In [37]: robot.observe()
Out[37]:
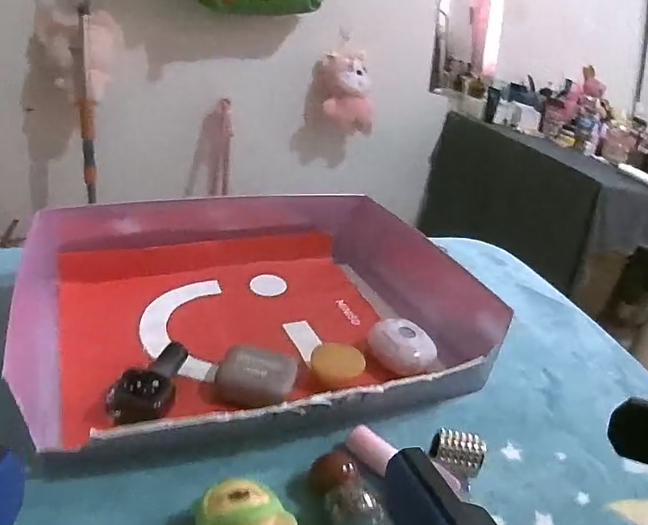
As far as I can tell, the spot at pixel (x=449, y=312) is 0.39 m from the camera.
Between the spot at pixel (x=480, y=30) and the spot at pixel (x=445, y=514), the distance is 1.81 m.
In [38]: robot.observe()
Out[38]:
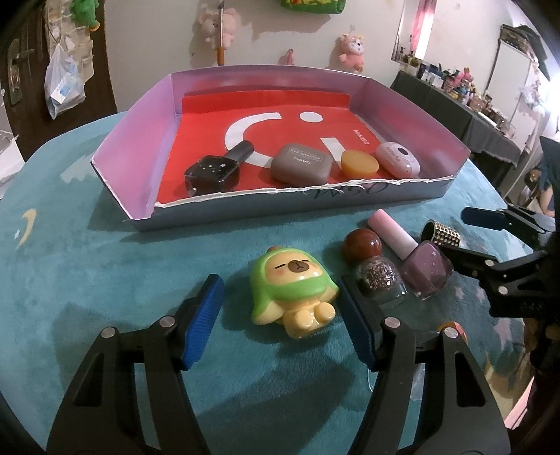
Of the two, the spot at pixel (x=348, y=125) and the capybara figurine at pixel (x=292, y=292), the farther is the spot at pixel (x=348, y=125).
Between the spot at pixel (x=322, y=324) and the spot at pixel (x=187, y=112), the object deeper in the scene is the spot at pixel (x=187, y=112).
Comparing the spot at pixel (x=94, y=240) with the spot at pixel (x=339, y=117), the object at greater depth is the spot at pixel (x=339, y=117).
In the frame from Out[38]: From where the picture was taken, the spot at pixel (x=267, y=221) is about 0.16 m away.
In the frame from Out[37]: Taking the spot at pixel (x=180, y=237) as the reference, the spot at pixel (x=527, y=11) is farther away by 1.20 m.
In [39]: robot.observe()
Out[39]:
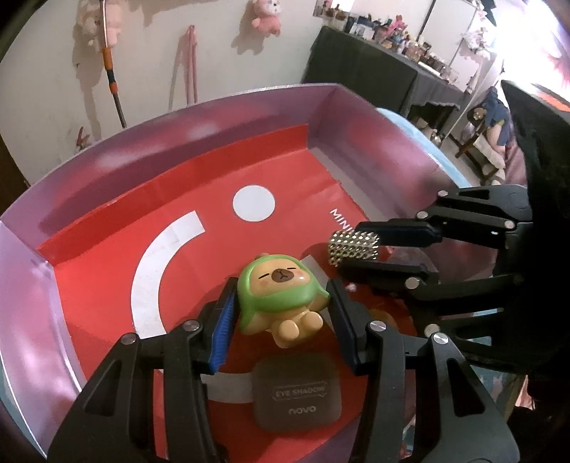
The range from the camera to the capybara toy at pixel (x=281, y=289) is 0.09 m.
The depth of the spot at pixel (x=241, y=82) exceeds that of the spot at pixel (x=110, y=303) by 0.93 m.
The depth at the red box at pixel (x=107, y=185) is 0.11 m.
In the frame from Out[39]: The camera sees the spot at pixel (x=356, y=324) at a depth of 0.08 m.
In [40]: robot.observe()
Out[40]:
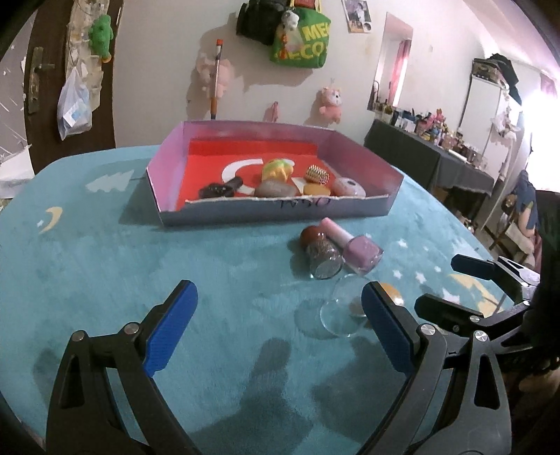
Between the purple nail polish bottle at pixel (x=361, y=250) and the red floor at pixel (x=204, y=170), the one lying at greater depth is the red floor.
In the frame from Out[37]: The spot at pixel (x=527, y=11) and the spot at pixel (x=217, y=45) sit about 1.21 m from each other.
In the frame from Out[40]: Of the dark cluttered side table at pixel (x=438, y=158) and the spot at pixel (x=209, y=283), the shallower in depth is the spot at pixel (x=209, y=283).
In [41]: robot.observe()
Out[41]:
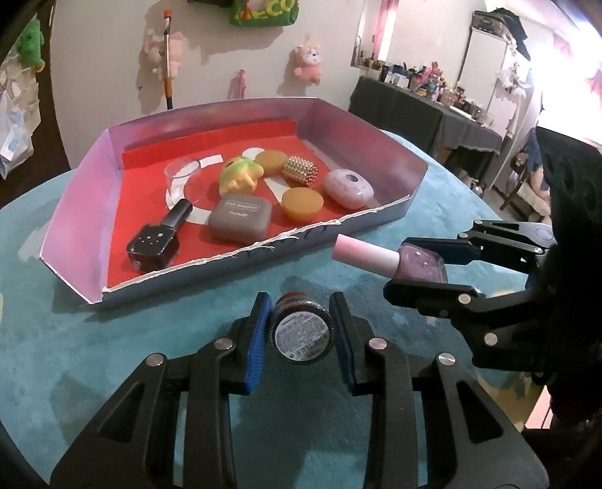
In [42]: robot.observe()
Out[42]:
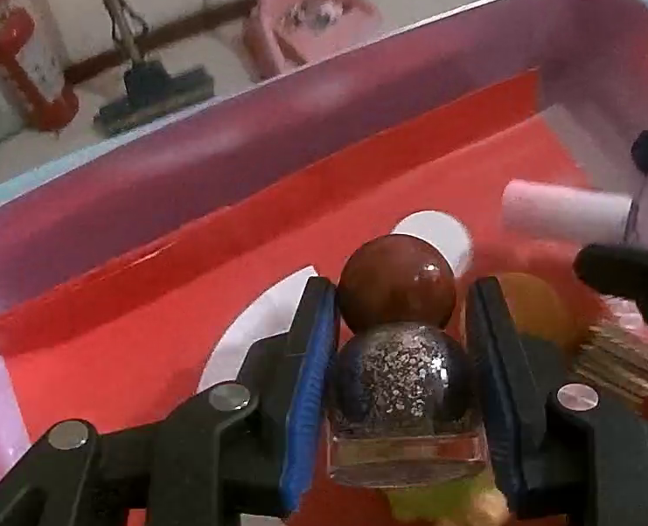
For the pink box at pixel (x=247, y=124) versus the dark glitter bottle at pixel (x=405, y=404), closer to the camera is the dark glitter bottle.
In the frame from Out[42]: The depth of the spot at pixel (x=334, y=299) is 0.12 m.
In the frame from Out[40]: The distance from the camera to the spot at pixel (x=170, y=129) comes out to 1.16 m.
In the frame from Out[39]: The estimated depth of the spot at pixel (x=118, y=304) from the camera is 0.11 m.
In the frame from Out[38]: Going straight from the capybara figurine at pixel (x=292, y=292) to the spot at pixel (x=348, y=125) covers 0.26 m.
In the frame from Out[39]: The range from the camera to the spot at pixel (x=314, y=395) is 0.09 m.
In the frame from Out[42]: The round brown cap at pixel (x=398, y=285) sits 0.11 m from the camera.
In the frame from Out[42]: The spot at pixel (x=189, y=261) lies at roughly 0.20 m from the camera.
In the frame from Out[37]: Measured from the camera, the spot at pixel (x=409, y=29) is 1.47 m away.
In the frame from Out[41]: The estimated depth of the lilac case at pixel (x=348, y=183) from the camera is 0.22 m.
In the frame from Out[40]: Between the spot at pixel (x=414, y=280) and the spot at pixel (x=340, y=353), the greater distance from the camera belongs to the spot at pixel (x=414, y=280).
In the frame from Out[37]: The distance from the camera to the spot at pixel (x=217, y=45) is 1.26 m.
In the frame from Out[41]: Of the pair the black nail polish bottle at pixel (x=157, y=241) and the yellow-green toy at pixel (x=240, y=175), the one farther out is the yellow-green toy.
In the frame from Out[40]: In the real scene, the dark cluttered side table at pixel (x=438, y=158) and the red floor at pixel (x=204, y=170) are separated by 1.19 m, point to point.
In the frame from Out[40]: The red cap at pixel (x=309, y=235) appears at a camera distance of 0.21 m.
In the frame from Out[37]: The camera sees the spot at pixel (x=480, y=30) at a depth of 1.57 m.
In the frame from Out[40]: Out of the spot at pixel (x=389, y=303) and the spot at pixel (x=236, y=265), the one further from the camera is the spot at pixel (x=236, y=265).
